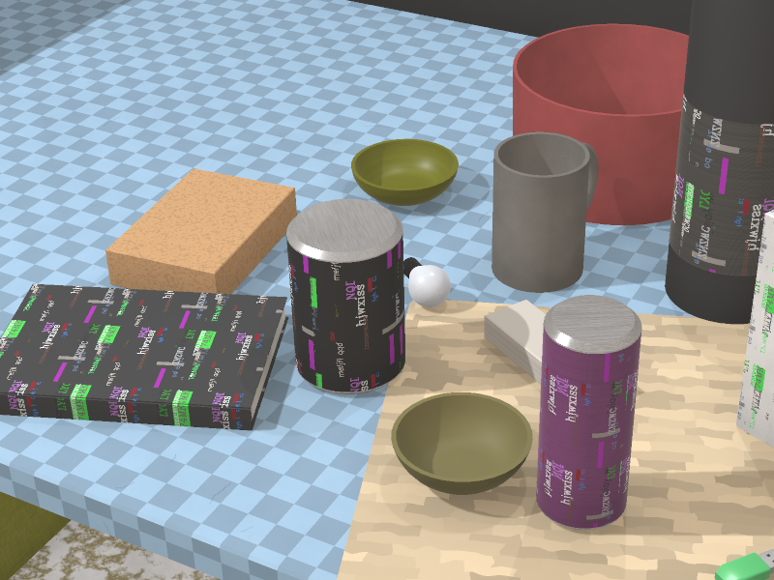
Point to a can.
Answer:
[347,295]

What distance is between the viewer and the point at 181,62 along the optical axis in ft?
4.61

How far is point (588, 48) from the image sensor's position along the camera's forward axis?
48.42 inches

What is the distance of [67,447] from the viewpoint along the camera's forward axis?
36.53 inches

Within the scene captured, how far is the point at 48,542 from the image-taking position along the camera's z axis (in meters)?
2.01

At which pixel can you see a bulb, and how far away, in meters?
[427, 283], 1.029 meters

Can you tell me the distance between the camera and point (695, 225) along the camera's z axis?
1.00 metres

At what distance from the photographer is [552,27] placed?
1.42 m

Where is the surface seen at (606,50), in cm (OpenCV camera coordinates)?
(18.4, -20.1, 123.2)

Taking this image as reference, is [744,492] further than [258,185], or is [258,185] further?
[258,185]

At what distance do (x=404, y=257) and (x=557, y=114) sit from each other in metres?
0.16

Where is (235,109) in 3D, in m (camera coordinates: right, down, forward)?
(-0.136, -0.162, 1.319)

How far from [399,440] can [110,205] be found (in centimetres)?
40.3

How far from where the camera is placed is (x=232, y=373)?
95.8 centimetres

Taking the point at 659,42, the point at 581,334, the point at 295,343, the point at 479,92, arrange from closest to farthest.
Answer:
1. the point at 581,334
2. the point at 295,343
3. the point at 659,42
4. the point at 479,92

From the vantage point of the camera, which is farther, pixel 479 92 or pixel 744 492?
pixel 479 92

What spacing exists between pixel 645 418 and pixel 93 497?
13.72 inches

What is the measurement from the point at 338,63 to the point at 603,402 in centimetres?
68.0

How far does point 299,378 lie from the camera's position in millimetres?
982
